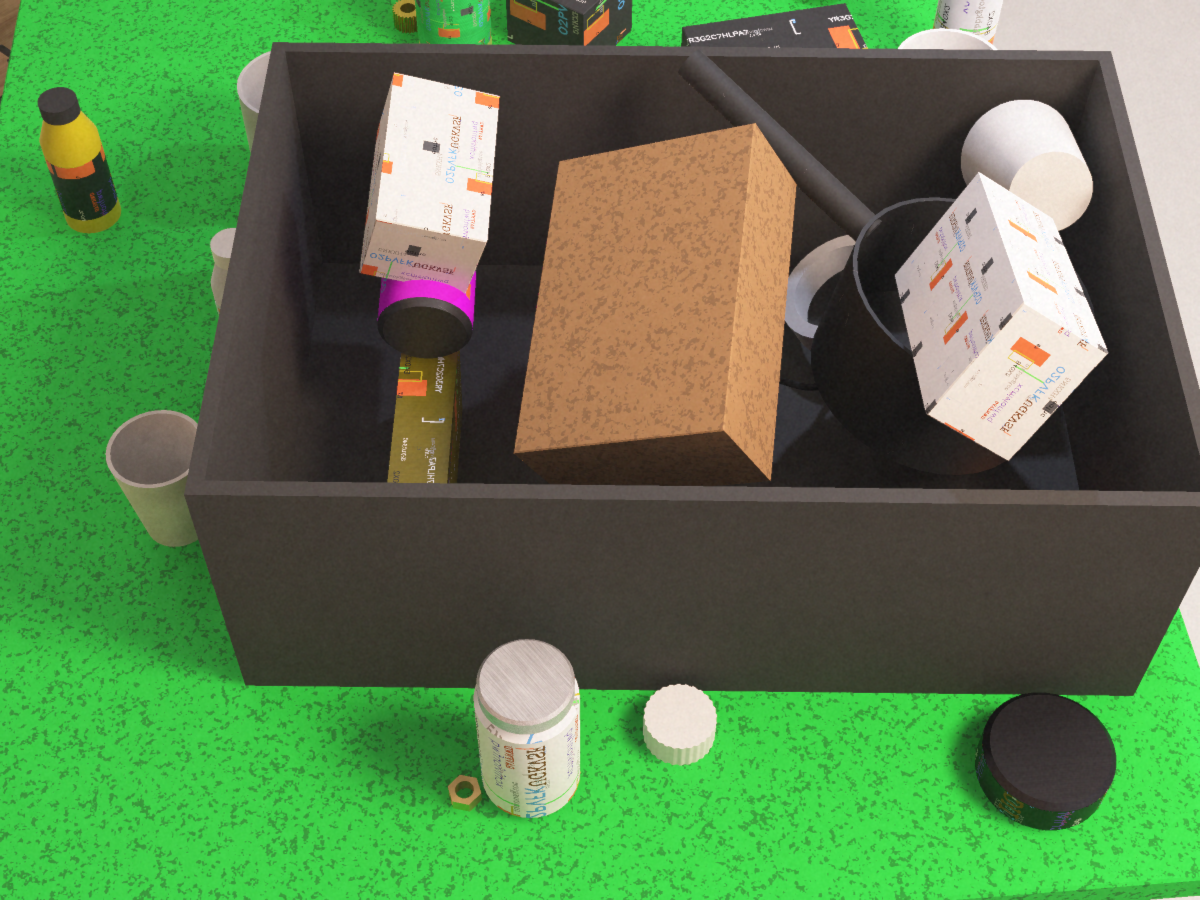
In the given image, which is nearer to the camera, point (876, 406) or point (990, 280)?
point (990, 280)

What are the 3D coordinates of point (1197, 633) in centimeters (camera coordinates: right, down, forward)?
(69.3, 21.3, 198.3)

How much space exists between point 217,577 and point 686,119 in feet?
1.605

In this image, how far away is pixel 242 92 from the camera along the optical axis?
1.368 m

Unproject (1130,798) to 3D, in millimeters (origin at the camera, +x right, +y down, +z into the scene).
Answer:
(344, 226, 1107)

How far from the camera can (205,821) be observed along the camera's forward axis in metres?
1.095

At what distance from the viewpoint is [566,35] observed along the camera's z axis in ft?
4.957

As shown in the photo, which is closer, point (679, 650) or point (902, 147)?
point (679, 650)

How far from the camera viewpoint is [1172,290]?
42.54 inches

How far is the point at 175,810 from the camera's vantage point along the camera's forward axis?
1.099 metres

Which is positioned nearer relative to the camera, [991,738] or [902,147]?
[991,738]

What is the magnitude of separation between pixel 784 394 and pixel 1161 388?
0.317 meters

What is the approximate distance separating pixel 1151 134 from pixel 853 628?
165.5cm

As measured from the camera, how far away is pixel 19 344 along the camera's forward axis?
1.339 metres

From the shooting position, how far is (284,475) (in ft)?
4.046

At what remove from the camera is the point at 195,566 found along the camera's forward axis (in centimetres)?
121.3

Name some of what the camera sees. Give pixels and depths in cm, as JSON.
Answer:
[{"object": "cup", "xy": [156, 461], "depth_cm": 121.9}, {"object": "box", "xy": [430, 183], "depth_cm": 113.6}]

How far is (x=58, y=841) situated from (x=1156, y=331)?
76.8 cm
